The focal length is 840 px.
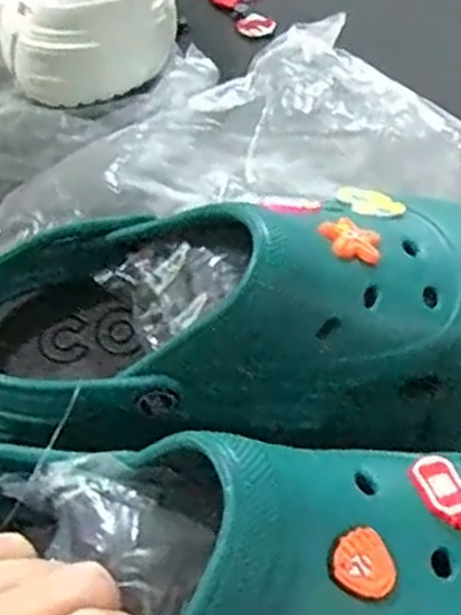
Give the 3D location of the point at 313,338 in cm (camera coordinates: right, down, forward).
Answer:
(3.0, 1.1, 30.8)

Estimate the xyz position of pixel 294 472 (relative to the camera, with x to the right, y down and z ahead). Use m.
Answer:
(0.020, 0.051, 0.263)

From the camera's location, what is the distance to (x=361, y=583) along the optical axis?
0.825 ft

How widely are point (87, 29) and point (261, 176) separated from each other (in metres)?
0.135

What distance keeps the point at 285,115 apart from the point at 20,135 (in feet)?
0.518

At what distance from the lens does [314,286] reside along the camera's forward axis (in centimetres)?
30.0

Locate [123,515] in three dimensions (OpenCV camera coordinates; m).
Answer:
(-0.034, 0.065, 0.269)

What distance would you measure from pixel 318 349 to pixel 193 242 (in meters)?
0.068

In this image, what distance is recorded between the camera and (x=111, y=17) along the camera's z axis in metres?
0.485

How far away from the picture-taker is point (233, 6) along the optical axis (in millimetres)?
576

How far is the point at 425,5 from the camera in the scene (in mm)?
570

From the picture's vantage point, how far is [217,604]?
0.236m

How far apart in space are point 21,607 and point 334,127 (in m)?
0.308

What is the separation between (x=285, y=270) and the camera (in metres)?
0.294

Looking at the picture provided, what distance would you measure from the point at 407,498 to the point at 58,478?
0.375 ft

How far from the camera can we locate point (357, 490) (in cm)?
27.0

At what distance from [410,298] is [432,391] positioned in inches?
1.62

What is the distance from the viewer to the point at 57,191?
45.0cm
